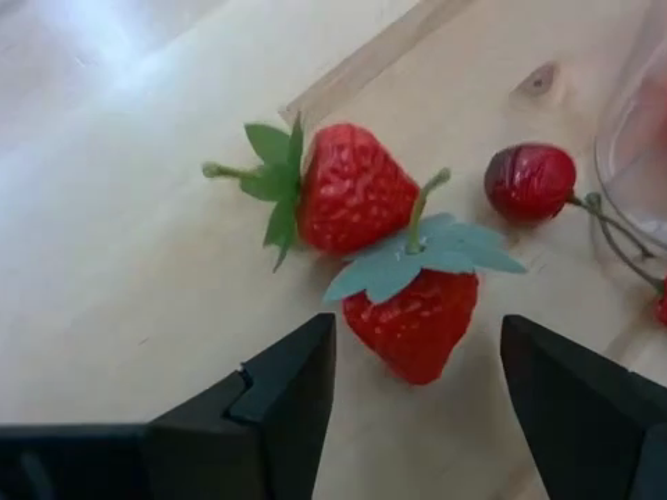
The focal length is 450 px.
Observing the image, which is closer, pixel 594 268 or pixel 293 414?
pixel 293 414

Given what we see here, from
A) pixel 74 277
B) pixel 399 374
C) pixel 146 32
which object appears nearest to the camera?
pixel 399 374

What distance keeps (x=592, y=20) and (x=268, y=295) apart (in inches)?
5.44

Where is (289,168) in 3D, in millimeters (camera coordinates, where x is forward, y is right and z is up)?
(111, -10, 20)

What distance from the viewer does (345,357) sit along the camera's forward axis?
0.119 meters

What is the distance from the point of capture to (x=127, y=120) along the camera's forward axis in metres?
0.145

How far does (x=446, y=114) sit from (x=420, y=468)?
10.1 centimetres

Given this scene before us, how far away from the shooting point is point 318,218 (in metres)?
0.107

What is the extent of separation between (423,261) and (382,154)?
28mm

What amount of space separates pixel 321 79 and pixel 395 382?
0.095 metres

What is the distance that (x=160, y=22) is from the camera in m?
0.154

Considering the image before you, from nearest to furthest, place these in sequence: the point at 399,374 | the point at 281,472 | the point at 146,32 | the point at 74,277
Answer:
the point at 281,472 < the point at 399,374 < the point at 74,277 < the point at 146,32

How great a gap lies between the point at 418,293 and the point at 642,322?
67 millimetres

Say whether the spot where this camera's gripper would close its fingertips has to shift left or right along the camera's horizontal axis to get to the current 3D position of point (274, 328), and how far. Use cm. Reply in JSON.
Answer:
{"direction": "left", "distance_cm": 3.7}

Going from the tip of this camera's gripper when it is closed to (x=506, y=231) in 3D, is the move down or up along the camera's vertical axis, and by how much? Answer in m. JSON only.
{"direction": "up", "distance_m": 0.025}

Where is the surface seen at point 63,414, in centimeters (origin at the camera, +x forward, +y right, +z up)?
(12.2, -6.9, -4.3)

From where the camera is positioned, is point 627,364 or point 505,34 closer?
point 627,364

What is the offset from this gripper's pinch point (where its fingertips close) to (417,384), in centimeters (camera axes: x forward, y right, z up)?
(0.2, 0.0, -1.3)

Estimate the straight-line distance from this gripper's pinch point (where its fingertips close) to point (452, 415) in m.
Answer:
0.025

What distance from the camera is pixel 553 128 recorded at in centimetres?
13.2

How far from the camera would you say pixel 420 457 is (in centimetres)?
11.1

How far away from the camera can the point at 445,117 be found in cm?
13.6

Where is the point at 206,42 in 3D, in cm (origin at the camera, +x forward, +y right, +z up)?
(15.1, -4.1, 6.8)

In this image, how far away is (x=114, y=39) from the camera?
0.154 metres

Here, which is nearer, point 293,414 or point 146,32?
point 293,414

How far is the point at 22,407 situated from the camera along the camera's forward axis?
0.124 meters
